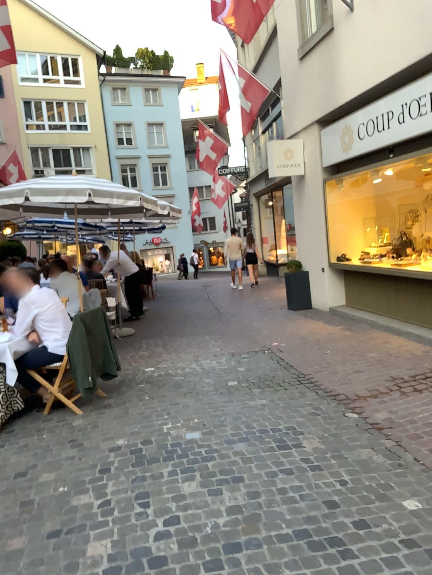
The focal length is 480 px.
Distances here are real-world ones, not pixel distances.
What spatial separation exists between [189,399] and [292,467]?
1534 mm

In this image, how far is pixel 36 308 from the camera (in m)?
4.32

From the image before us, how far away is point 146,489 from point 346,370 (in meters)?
2.66

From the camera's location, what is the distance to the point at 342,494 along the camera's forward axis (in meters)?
2.62

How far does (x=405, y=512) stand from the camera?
8.02ft

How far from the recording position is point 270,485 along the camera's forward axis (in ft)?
9.04

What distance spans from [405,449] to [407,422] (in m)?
0.42

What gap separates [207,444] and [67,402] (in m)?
1.45

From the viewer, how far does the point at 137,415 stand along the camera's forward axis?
13.2ft

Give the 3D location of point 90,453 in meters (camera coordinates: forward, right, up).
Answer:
(3.36, -0.87, -1.21)

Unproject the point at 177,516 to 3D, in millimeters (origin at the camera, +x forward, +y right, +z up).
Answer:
(2498, -193, -1225)

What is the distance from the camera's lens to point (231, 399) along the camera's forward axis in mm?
4246

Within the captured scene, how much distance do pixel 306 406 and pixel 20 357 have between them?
249cm

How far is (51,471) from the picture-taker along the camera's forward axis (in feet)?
10.4

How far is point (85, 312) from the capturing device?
4375 mm

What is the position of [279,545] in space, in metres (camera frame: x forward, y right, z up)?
(2.22, 0.30, -1.22)

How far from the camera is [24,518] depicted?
8.60ft
